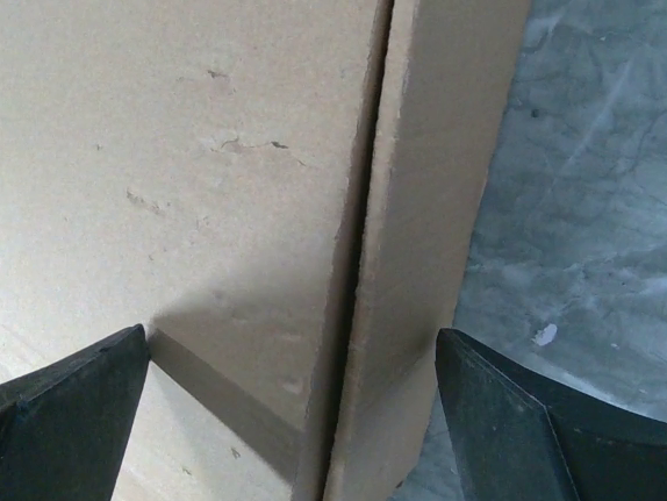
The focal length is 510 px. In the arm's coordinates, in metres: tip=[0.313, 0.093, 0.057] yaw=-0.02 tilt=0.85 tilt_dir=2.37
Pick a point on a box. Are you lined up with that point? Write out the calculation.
Box: at (198, 164)
Spot straight below the gripper: (291, 338)
Offset right in the image ≈ -0.011 m
Offset up in the image ≈ 0.052 m
Image right, in the arm's axes = (cos(yaw), sin(yaw)) = (cos(-0.02), sin(-0.02)) = (1.000, -0.020)
Image up, in the arm's axes = (-sin(yaw), cos(yaw)) = (0.020, 1.000)
Move = offset right × image right + offset up × image up = -0.011 × (1.000, -0.020) + 0.052 × (0.020, 1.000) = (-0.010, 0.052) m
Goal = tip + move = (0.313, 0.093) + (-0.010, 0.052) = (0.303, 0.145) m
Length of the move = √((-0.010)² + 0.052²) = 0.053 m
Lined up (within 0.02 m)? 0.053 ≥ 0.02, so no
